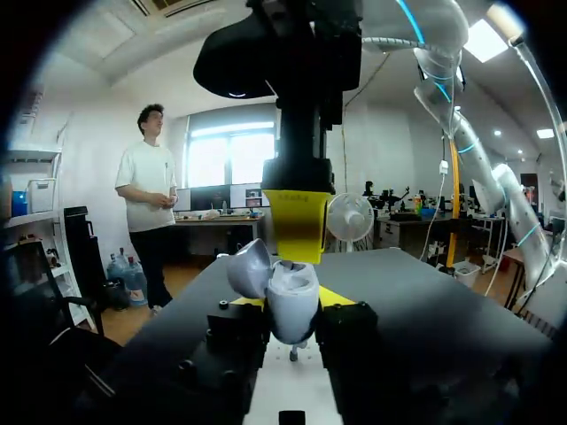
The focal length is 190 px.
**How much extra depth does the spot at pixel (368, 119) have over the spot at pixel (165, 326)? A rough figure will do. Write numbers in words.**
two hundred thirty-seven centimetres

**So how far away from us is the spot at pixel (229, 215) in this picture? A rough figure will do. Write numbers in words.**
two hundred twenty-eight centimetres

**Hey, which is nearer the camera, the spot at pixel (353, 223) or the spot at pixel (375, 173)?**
the spot at pixel (353, 223)

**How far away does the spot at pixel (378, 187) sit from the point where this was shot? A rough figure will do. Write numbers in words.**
two hundred seventy-one centimetres

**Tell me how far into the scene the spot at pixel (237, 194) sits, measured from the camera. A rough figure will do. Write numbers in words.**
two hundred fifty centimetres

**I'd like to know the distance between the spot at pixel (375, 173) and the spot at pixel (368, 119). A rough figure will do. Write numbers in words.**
ninety-five centimetres

